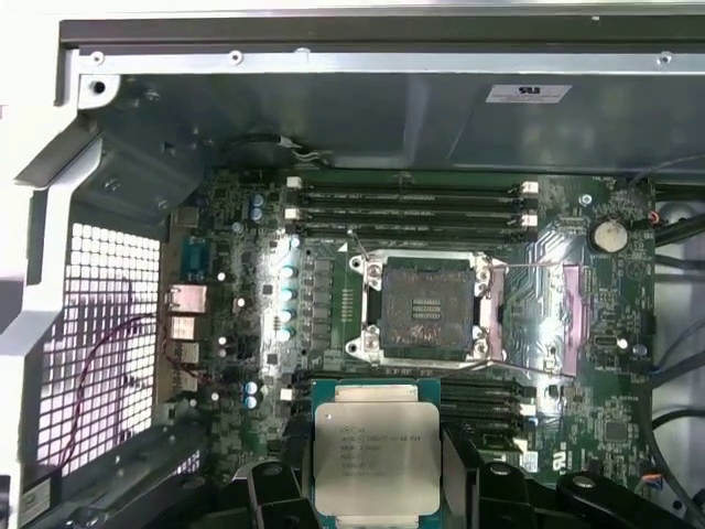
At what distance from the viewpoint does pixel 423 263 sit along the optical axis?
286 millimetres

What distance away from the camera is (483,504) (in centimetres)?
9.4

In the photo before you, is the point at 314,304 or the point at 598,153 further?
the point at 314,304

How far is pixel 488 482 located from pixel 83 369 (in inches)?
7.14

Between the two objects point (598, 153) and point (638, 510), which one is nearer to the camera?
point (638, 510)

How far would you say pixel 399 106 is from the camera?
191mm

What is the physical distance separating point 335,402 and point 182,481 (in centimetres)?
5.7

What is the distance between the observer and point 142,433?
0.249 metres

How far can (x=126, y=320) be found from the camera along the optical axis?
23.1cm

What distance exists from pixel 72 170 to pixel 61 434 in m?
0.111

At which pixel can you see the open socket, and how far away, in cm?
(424, 304), 28.4 cm

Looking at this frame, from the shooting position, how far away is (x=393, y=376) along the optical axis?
28.3cm

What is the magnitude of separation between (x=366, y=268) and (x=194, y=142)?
128mm

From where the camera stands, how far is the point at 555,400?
27.7cm

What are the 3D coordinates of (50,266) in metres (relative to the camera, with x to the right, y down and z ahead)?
(-0.115, -0.001, 0.164)

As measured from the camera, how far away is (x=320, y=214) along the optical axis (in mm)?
291

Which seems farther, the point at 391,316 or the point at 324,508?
the point at 391,316

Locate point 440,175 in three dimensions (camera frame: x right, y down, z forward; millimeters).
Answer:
(58, -62, 287)
